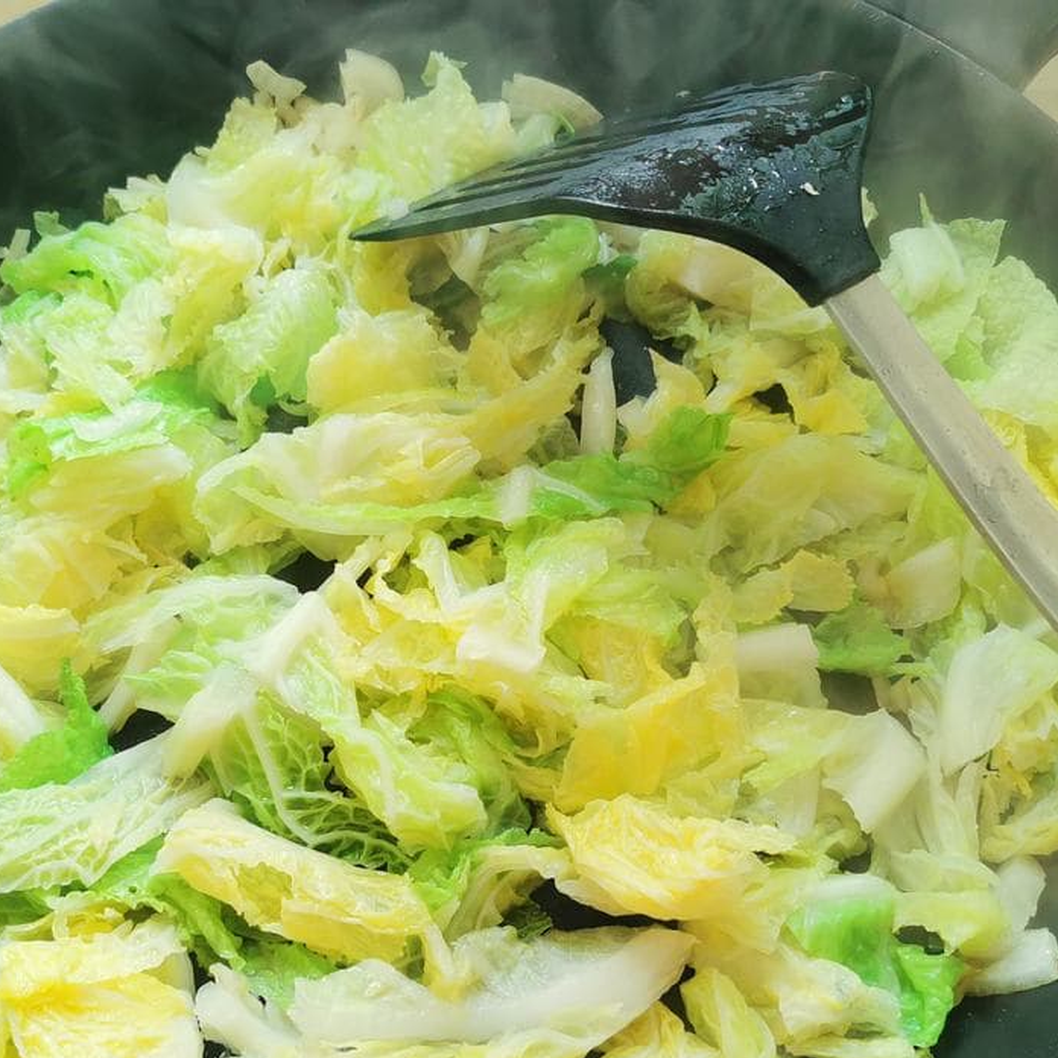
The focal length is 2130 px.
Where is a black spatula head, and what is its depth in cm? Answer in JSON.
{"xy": [701, 177], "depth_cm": 33.6}
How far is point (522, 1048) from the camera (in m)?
0.331
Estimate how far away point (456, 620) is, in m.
0.345
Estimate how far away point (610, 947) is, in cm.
34.1
